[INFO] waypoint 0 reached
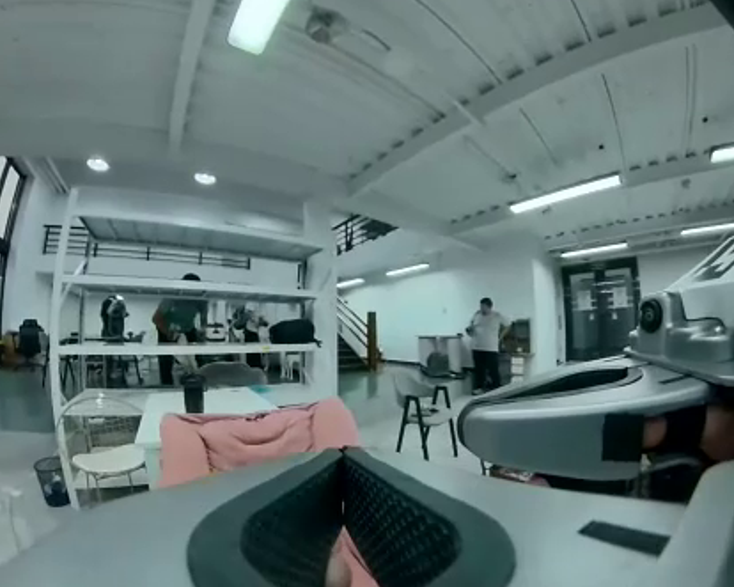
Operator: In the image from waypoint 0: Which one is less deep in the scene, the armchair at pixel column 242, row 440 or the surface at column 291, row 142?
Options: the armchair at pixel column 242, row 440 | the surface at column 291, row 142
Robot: the armchair at pixel column 242, row 440
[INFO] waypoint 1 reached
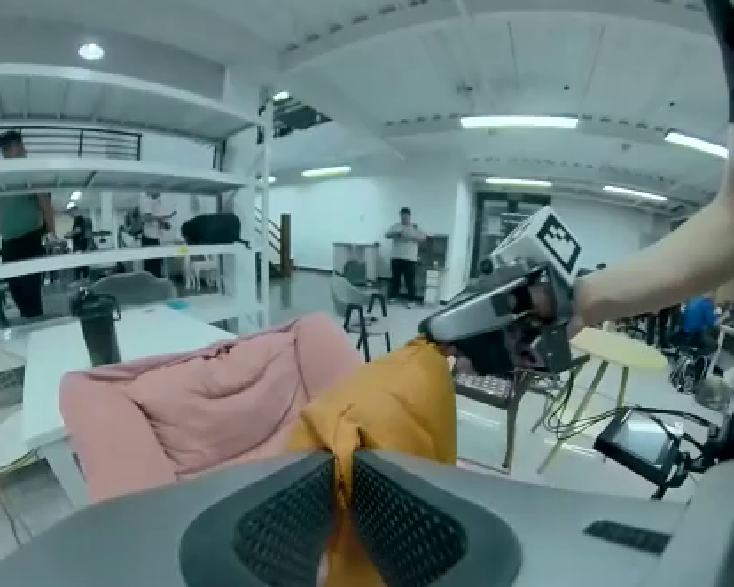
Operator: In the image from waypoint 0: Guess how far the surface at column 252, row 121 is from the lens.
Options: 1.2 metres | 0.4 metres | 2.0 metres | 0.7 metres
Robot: 2.0 metres
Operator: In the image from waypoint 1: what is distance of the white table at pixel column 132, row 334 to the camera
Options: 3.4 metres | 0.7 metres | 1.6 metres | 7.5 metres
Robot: 0.7 metres
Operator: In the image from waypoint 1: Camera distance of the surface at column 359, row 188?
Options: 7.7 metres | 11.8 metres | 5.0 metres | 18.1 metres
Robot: 5.0 metres
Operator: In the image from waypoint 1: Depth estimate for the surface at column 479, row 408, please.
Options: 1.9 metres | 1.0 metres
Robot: 1.9 metres
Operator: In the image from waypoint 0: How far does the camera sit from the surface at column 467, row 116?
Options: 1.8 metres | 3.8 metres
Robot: 1.8 metres
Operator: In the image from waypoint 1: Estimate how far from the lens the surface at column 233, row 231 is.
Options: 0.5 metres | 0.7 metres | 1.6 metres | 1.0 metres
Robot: 1.6 metres
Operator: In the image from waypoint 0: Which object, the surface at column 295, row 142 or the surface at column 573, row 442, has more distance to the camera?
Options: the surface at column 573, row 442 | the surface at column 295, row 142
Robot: the surface at column 295, row 142
